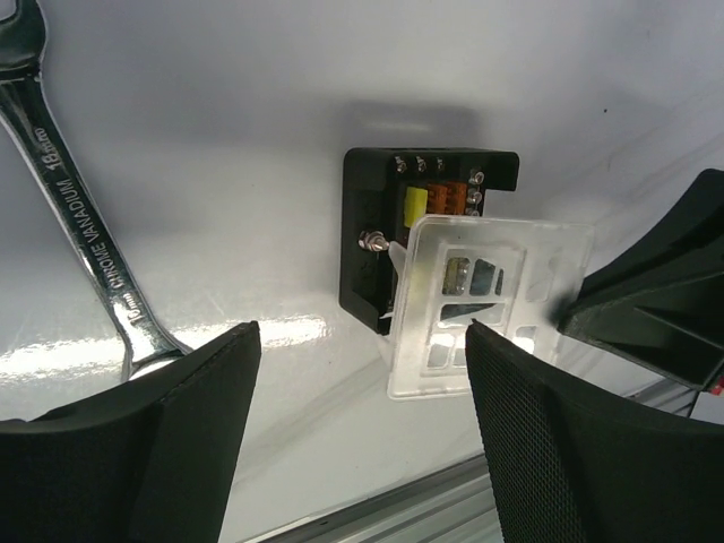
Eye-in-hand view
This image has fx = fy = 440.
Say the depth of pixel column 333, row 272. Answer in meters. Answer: 0.225
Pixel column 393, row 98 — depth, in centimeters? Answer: 21.2
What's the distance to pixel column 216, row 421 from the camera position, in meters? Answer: 0.107
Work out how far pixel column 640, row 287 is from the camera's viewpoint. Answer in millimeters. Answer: 195
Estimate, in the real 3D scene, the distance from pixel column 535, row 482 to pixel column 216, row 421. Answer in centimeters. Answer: 7.3
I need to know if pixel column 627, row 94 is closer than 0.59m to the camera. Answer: Yes
